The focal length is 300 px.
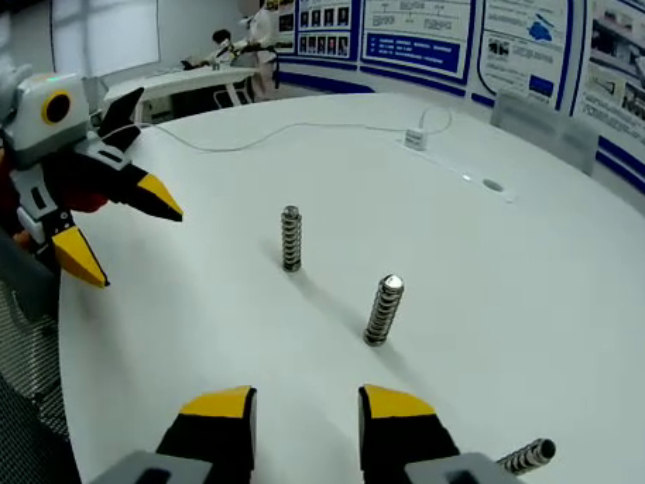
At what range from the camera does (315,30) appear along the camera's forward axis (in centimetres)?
288.0

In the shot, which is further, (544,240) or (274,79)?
(274,79)

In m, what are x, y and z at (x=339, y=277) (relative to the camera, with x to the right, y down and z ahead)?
(0.014, 0.030, 0.252)

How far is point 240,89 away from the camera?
2.218 meters

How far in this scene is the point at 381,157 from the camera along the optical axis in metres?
0.480

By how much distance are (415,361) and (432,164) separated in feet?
1.258

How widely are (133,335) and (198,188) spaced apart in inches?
9.18

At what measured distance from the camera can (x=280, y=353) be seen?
0.190 m

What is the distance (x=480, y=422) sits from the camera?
14.8cm

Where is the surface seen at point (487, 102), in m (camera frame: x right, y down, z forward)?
(1.249, -1.050, 1.812)

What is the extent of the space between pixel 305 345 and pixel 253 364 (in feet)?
0.126

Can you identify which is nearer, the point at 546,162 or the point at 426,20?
the point at 546,162

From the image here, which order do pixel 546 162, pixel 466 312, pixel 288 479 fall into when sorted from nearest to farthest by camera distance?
1. pixel 288 479
2. pixel 466 312
3. pixel 546 162

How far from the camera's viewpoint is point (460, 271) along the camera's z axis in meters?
0.265

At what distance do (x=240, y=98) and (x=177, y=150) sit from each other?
2.120 meters

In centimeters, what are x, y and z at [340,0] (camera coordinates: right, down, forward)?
(22.9, -256.0, 238.7)

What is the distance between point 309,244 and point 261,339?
0.113m

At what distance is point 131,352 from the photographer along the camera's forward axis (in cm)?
17.4

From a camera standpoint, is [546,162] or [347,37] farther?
[347,37]

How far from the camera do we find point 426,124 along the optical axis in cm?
71.5

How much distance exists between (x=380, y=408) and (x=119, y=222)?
351 mm

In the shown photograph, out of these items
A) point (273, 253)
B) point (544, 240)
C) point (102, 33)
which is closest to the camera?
point (273, 253)

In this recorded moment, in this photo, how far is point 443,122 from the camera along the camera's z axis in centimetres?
77.3
